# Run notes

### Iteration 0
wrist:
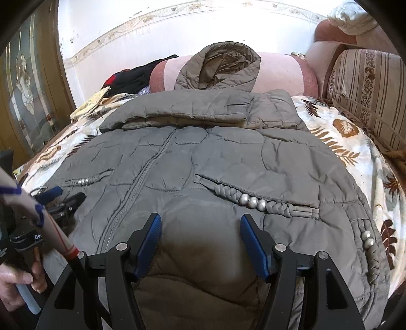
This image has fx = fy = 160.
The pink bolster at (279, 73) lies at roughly 19.2 inches from the camera.
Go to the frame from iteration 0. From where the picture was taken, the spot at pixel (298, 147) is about 7.2 inches away.
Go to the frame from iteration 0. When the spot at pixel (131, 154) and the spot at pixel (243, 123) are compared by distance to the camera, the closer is the spot at pixel (131, 154).

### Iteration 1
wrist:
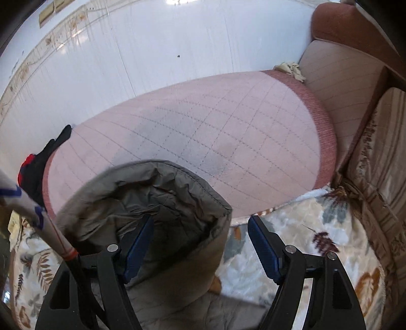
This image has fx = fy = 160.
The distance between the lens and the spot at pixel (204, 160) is 9.0 inches.

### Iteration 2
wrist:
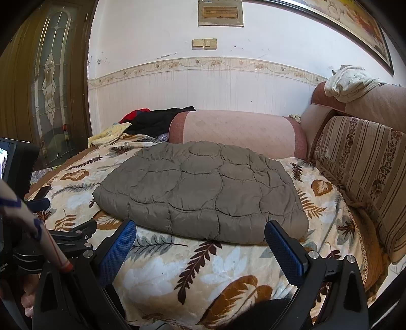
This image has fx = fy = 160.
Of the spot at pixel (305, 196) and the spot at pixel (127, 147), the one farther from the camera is the spot at pixel (127, 147).
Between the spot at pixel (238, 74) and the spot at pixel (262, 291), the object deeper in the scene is the spot at pixel (238, 74).
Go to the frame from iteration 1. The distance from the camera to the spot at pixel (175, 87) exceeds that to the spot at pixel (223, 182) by 1.5 inches.
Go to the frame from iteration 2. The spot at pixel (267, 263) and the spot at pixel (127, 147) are 32.3 inches apart.
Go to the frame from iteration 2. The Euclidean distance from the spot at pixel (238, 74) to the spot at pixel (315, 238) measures 39.9 inches.
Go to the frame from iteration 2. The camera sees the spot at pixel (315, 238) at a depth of 11.1 inches.
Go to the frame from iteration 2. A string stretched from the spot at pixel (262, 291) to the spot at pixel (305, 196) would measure 14.3 inches.
